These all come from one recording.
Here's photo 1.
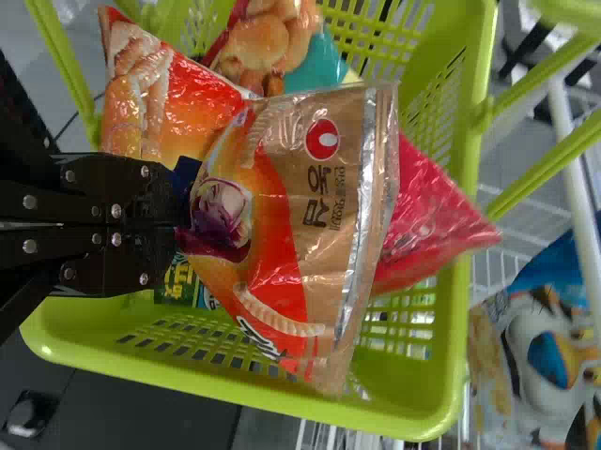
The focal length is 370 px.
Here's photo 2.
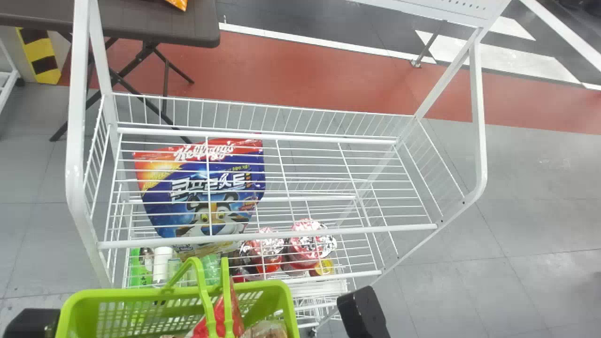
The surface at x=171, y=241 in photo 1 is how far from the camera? approximately 166 millimeters
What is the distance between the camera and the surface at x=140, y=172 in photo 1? approximately 144 millimeters
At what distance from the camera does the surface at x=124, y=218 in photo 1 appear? approximately 135 millimeters
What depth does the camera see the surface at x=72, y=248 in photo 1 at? approximately 110 millimeters
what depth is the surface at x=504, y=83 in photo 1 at approximately 1895 millimeters
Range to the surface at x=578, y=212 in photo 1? approximately 250 millimeters
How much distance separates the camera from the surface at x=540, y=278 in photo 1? approximately 416 millimeters
